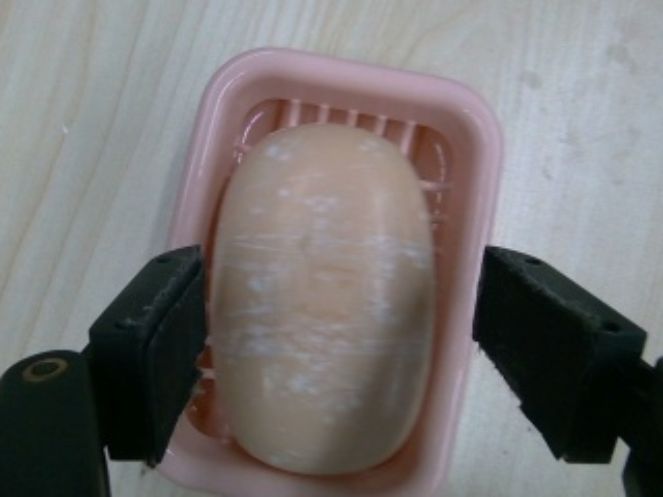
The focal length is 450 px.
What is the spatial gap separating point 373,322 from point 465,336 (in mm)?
30

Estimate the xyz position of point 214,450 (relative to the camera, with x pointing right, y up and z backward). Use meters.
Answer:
(-0.032, -0.056, -0.121)

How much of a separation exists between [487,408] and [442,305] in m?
0.051

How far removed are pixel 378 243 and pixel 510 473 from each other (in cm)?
9.8

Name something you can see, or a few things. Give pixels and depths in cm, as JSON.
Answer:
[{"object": "soap", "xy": [322, 301], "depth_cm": 10.8}]

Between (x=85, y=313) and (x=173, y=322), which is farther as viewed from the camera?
(x=85, y=313)

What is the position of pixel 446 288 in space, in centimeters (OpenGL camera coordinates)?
(3.1, -1.1, -12.5)

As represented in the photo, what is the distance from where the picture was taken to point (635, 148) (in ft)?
0.525

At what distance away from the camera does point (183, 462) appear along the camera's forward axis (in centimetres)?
11.8

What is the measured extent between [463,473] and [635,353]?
10.0cm

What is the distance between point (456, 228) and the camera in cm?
12.8

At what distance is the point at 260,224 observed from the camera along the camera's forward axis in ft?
0.360

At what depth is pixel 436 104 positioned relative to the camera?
129mm

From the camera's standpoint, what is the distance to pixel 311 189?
110 mm

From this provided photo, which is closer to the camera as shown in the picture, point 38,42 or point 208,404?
point 208,404

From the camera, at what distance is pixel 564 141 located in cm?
15.9

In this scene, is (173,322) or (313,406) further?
(313,406)

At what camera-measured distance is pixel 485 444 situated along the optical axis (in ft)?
0.495
